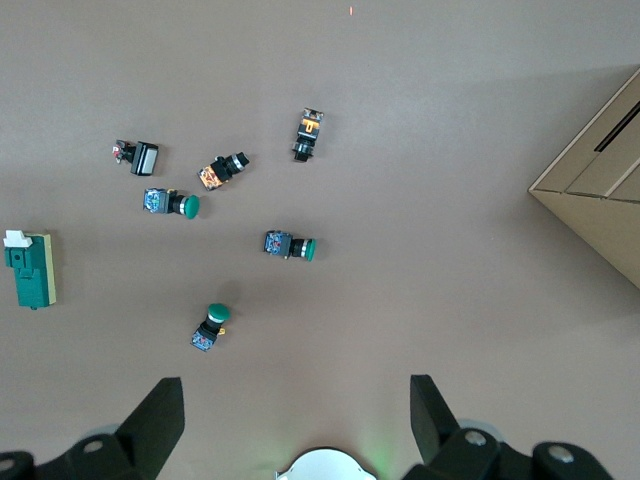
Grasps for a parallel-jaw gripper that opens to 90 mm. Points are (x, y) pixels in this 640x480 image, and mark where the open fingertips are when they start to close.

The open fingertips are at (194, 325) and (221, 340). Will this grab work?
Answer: Yes

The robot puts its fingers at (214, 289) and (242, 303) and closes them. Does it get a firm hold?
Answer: No

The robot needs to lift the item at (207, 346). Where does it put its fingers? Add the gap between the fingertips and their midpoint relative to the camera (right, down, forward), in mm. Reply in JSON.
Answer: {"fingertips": [[199, 316], [229, 333]], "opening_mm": 58, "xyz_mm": [-185, 142, 660]}

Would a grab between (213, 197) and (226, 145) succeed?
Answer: Yes

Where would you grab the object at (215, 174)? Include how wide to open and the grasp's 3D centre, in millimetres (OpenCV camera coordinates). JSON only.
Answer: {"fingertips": [[215, 153], [236, 183]], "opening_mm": 56, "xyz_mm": [-151, -115, 608]}

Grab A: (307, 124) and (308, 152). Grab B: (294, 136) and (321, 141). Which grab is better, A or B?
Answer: B

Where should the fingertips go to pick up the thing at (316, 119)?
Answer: [[292, 131], [323, 142]]

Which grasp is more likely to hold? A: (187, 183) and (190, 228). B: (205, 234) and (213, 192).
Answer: A

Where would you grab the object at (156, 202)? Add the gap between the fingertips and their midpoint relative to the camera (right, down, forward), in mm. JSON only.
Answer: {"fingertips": [[172, 218], [177, 185]], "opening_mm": 55, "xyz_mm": [-236, -63, 619]}

